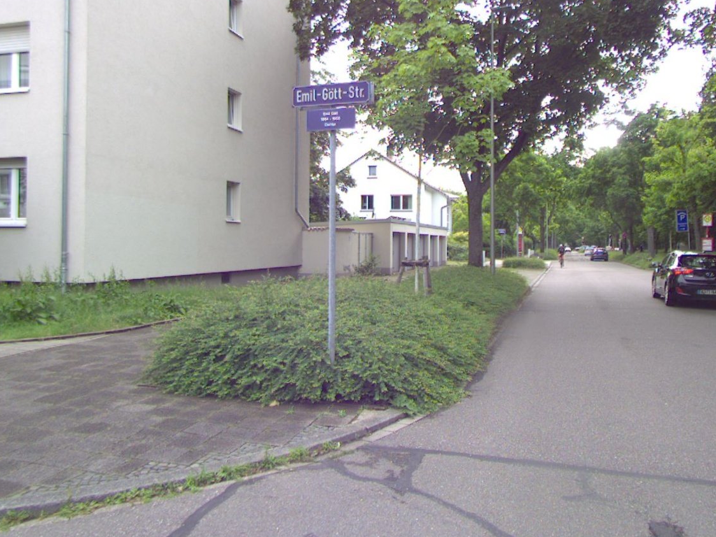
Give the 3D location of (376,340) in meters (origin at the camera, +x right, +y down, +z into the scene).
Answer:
(0.20, 0.72, 6.58)

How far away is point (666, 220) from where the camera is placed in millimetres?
45853

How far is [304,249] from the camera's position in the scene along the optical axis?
2438cm

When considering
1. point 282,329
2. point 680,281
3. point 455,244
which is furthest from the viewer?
point 455,244

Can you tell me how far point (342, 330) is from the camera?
652cm

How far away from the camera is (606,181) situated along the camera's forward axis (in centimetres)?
5829

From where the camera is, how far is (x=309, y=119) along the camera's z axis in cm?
592

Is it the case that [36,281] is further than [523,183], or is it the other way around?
[523,183]

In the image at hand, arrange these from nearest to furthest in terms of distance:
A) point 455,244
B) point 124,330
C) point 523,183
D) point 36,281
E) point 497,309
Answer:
point 124,330, point 36,281, point 497,309, point 523,183, point 455,244

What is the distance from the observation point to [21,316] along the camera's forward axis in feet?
32.2

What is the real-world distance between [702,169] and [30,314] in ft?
109

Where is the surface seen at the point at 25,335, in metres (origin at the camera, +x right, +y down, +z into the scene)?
(-4.74, 0.92, 8.97)

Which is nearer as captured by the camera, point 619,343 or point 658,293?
point 619,343

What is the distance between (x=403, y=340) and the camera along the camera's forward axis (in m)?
6.92

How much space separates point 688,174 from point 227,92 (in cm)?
2628

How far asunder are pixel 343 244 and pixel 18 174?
13468 millimetres

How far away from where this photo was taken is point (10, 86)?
528 inches

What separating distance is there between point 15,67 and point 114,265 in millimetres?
4730

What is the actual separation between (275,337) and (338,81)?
2.49 meters

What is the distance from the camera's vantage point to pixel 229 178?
1878cm

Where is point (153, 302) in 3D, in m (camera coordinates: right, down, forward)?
(-3.74, 0.59, 11.51)

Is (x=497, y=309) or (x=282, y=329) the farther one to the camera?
(x=497, y=309)

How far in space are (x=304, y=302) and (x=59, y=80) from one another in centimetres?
869
